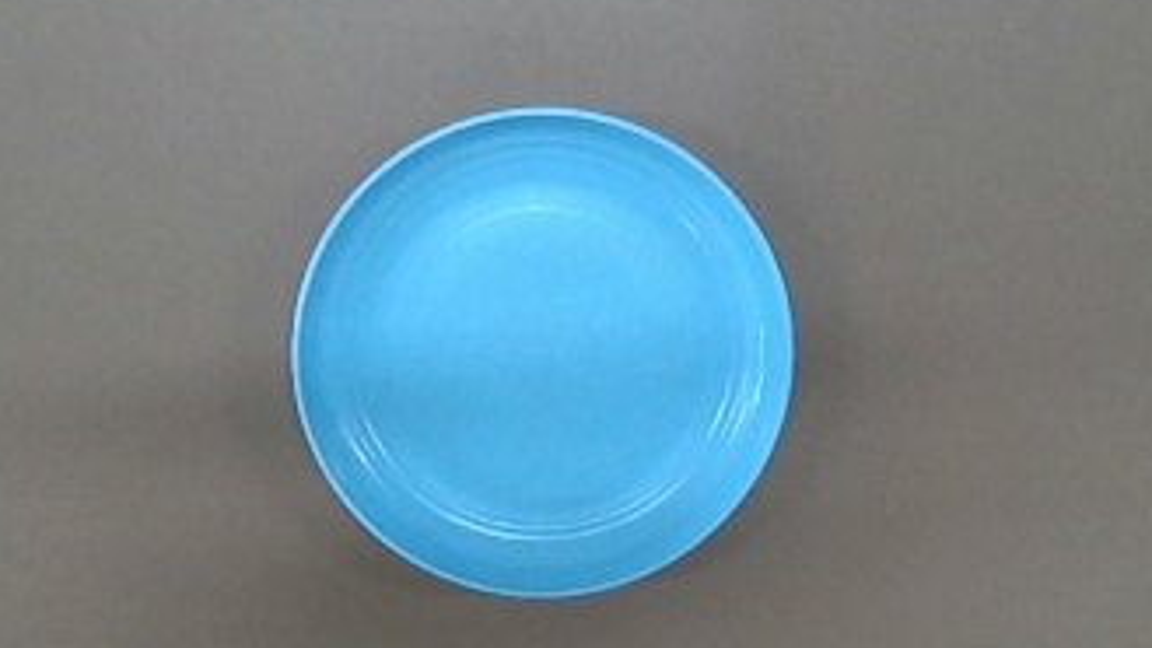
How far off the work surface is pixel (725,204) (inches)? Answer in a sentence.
Pixel (725,204) is 0.9 in above the work surface.

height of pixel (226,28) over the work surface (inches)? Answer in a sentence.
Relative to the work surface, the height of pixel (226,28) is 0.0 in.

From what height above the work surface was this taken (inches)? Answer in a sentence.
The lens's height over the work surface is 21.6 in.

